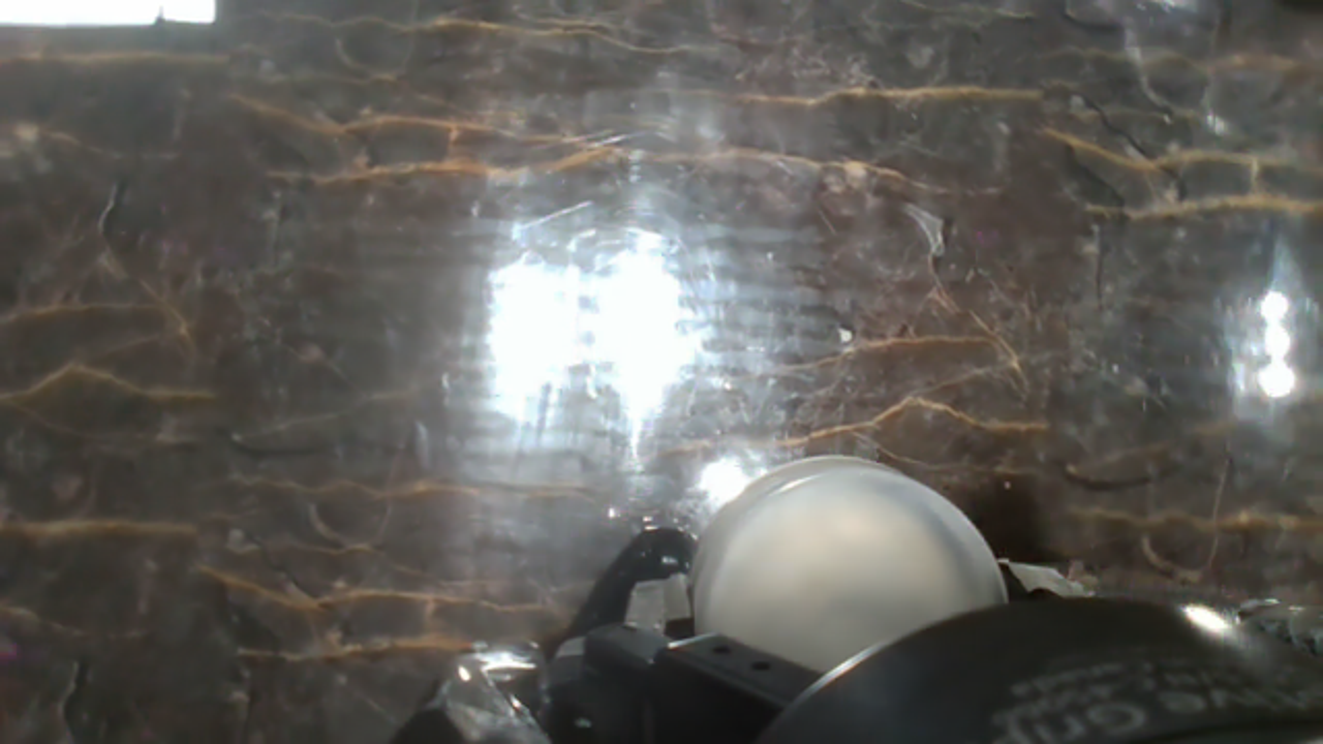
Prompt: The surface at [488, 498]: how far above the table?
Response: 0.0 cm.

